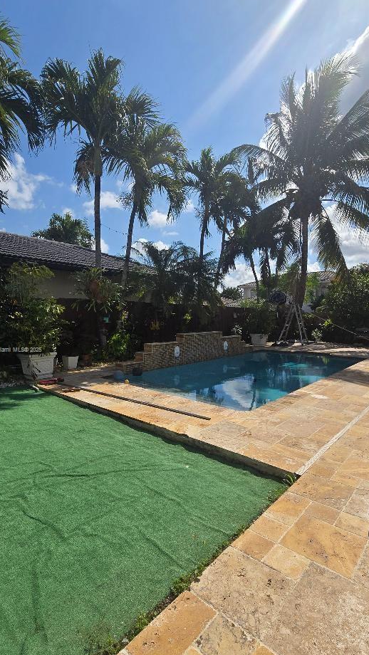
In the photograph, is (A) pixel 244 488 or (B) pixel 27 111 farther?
(B) pixel 27 111

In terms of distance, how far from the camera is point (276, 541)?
2.15 m

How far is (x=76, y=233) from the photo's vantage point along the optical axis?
105ft

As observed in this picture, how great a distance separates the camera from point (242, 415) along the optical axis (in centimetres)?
504

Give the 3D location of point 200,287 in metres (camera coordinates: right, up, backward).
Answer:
(0.61, 1.50, -12.06)

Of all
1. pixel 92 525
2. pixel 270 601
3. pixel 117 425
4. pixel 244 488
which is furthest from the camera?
pixel 117 425

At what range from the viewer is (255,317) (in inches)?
670

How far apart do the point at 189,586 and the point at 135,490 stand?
121 centimetres

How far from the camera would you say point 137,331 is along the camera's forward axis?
11.6m

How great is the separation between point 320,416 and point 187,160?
50.5 feet

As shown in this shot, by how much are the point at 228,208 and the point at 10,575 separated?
62.5ft

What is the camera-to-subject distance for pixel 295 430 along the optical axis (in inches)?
170

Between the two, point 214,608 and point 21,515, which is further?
point 21,515

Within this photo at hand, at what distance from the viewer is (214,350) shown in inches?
524

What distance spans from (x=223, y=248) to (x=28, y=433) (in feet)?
56.2

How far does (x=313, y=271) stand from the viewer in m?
27.2

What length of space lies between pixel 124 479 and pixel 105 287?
7257 mm

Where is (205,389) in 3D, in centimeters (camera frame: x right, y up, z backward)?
(62, -185, -893)

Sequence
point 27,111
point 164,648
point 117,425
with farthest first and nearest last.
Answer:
point 27,111 → point 117,425 → point 164,648

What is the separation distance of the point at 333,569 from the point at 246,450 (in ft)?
5.62

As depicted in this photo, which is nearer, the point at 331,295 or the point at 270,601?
the point at 270,601

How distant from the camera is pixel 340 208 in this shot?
49.2ft

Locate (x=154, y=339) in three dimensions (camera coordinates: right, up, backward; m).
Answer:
(-1.17, -0.54, -12.06)
